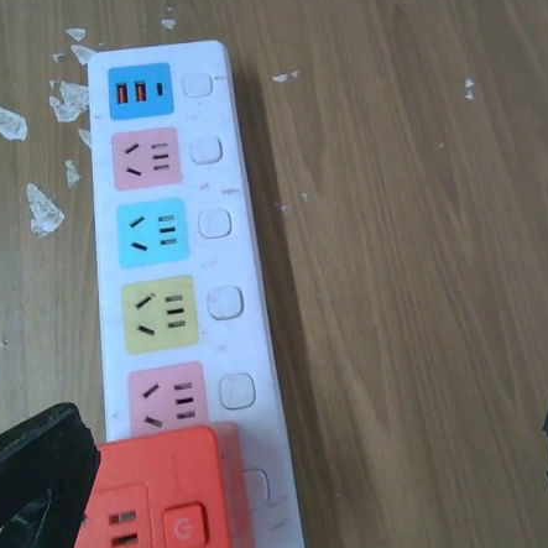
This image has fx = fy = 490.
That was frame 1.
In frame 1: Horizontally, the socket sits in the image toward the left.
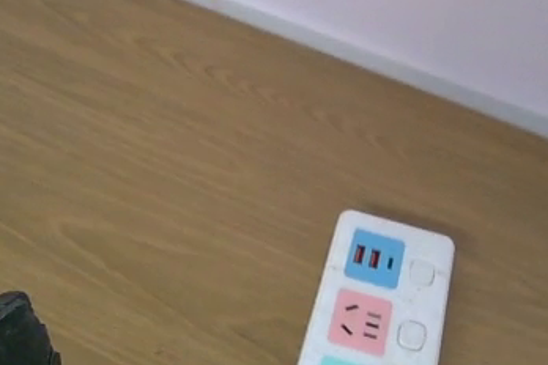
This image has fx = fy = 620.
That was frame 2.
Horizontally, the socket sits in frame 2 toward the right.
